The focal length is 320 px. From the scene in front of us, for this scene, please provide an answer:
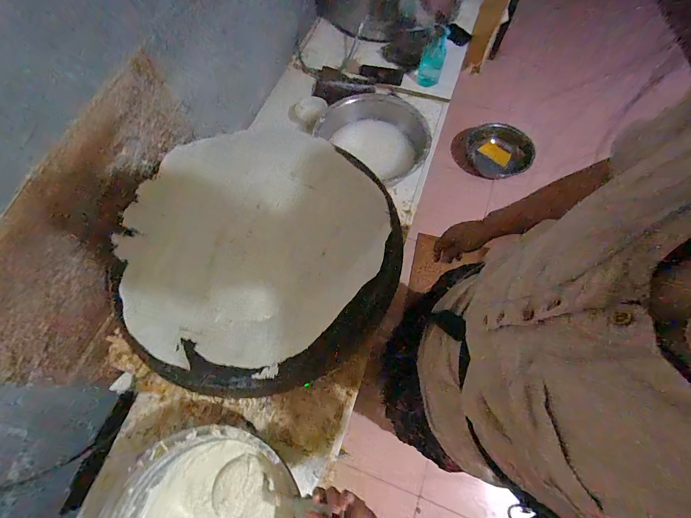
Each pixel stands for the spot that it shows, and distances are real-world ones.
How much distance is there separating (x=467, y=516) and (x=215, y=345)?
3.776ft

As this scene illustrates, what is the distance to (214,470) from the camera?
69.4cm

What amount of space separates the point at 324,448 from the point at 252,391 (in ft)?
1.063

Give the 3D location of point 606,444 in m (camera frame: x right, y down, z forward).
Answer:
(0.173, 0.123, 0.210)

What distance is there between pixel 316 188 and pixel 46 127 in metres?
0.507

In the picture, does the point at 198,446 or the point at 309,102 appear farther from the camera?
the point at 309,102

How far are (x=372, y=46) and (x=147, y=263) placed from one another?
1.138 m

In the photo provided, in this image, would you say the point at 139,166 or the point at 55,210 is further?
the point at 139,166

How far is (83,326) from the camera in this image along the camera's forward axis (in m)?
0.740

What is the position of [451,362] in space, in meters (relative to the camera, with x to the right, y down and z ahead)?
(0.164, 0.160, 0.492)

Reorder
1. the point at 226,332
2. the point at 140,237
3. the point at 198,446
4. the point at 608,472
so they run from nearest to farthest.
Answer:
1. the point at 608,472
2. the point at 226,332
3. the point at 140,237
4. the point at 198,446

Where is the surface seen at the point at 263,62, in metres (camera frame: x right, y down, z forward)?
(-0.259, -0.626, 1.010)

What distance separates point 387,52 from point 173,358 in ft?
4.239

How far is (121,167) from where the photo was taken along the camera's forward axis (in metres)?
0.695

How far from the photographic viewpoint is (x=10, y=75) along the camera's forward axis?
522 millimetres

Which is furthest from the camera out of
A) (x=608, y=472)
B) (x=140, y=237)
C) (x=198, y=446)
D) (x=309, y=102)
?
(x=309, y=102)

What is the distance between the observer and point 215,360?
47.4 cm

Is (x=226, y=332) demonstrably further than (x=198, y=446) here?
No

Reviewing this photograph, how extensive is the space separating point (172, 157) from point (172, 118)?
0.604ft

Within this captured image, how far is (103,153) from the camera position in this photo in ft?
2.162

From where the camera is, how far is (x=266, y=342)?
518 mm

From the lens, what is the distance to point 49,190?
1.999 feet

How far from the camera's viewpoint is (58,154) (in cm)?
60.3
